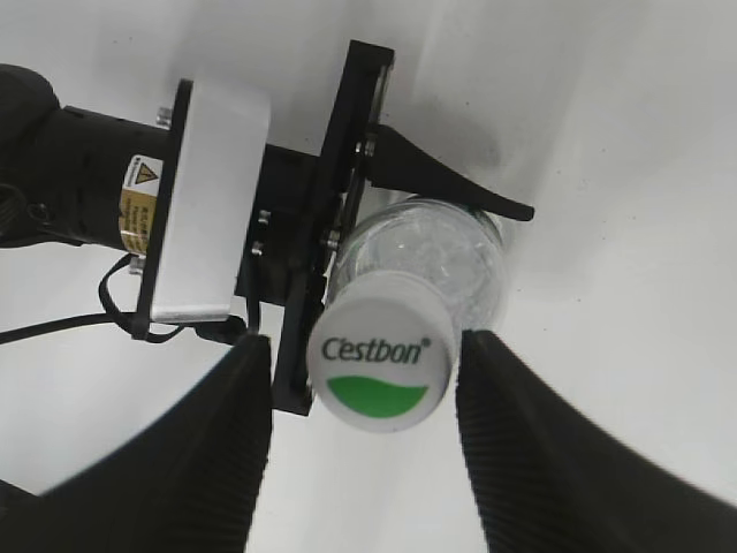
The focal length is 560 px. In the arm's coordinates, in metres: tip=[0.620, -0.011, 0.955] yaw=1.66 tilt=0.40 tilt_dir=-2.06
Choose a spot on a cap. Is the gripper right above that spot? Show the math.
Cap: at (380, 369)
Where the gripper would land: (366, 373)
Offset right in the image ~ 0.004 m
Offset up in the image ~ 0.004 m
Image right, in the arm's axes = (cos(yaw), sin(yaw)) = (cos(1.66), sin(1.66)) = (-0.089, 0.996)
Image up, in the arm's axes = (-sin(yaw), cos(yaw)) = (-0.996, -0.089)
Move = offset right * image right + offset up * image up = 0.004 * (-0.089, 0.996) + 0.004 * (-0.996, -0.089) = (-0.004, 0.004) m
Goal = tip + move = (0.620, -0.011) + (-0.004, 0.004) = (0.616, -0.007) m
Length of the move = sqrt((-0.004)**2 + 0.004**2) = 0.006 m
Lined up (within 0.02 m)? 0.006 < 0.02, so yes
